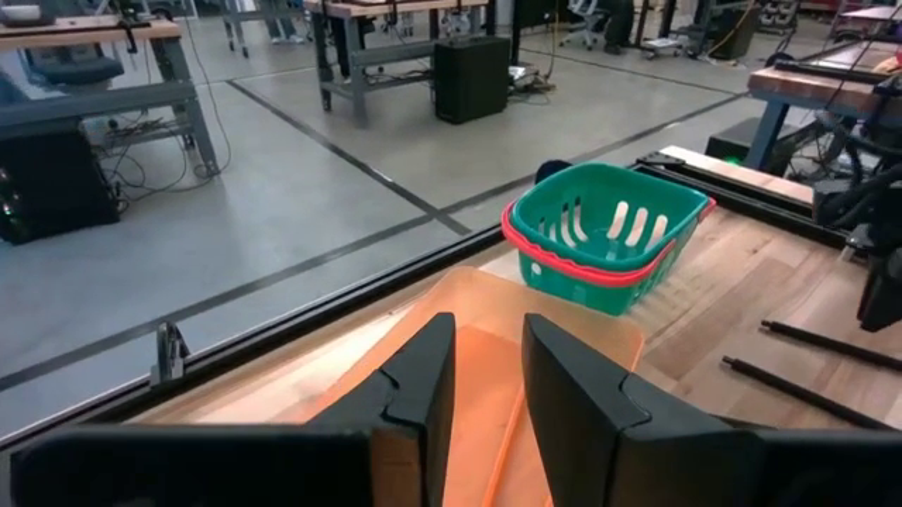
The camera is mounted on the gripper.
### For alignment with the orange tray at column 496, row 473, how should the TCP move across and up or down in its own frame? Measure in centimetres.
Right 2.1 cm, then down 21.4 cm

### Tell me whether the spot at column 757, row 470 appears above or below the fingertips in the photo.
Below

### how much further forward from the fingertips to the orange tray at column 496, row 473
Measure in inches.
6.7 in

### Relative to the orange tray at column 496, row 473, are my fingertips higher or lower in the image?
Higher

